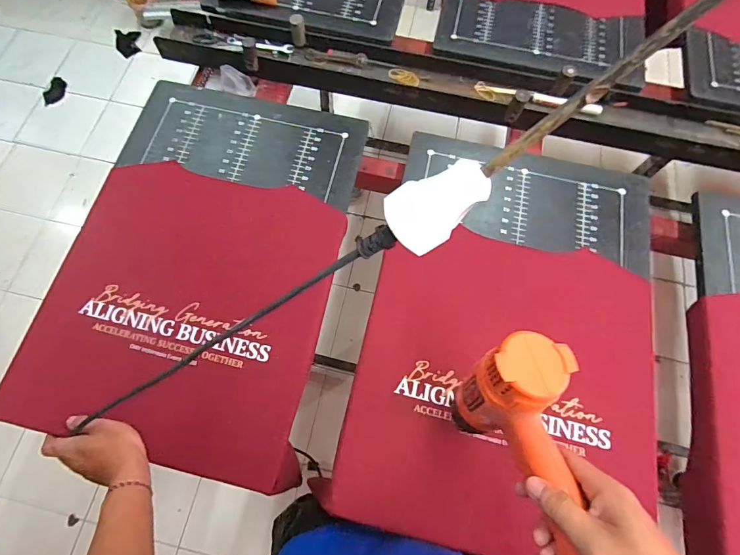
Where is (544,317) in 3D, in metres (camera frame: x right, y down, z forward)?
(0.251, 0.058, 0.602)

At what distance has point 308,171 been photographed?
2.193 feet

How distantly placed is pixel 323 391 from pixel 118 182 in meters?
1.00

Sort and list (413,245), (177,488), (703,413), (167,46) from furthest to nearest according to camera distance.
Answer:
(177,488), (167,46), (703,413), (413,245)

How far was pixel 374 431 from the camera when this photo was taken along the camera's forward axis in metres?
0.55

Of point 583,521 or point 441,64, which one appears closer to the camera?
point 583,521

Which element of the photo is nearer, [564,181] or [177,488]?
[564,181]

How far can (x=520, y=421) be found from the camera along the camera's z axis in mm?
366

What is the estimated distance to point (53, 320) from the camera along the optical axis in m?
0.57

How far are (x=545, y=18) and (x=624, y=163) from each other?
4.138 feet

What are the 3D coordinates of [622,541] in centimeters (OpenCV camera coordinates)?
(16.6, 17.5, 28.1)

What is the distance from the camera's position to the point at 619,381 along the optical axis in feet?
1.88

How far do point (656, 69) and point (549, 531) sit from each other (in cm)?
94.9

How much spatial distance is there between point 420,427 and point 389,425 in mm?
42

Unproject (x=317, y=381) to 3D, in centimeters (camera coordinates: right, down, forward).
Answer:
(-18.8, 36.5, 140.9)

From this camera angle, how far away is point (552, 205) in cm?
67.7

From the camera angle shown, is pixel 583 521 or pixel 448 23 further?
pixel 448 23

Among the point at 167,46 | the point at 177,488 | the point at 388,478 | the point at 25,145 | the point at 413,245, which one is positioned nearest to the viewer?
the point at 413,245

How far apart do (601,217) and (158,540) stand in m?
1.53

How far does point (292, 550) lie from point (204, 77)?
0.85 m

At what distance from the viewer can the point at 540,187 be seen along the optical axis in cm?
68.6

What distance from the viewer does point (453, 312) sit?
2.010 ft

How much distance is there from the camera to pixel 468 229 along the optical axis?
656 millimetres
